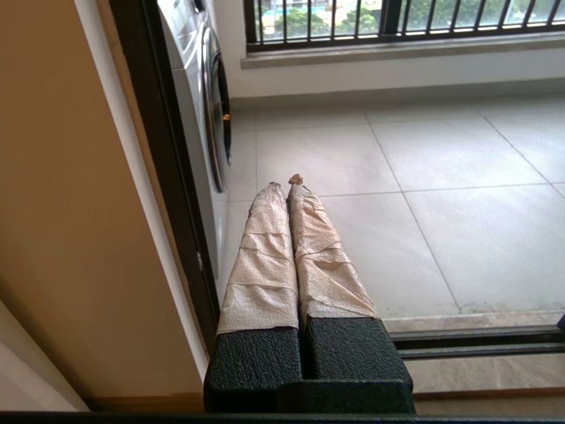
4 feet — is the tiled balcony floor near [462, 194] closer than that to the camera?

nope

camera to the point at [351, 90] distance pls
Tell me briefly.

It's 8.0 feet away.

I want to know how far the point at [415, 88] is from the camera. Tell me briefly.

The camera is 8.0 feet from the point at [415, 88].

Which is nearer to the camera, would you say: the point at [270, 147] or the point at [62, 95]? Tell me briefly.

The point at [62, 95] is closer to the camera.

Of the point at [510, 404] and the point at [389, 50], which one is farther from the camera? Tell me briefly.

That would be the point at [389, 50].

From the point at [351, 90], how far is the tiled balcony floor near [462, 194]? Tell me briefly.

It's about 3.5 feet.

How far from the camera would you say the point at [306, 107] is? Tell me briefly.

7.8 feet from the camera.

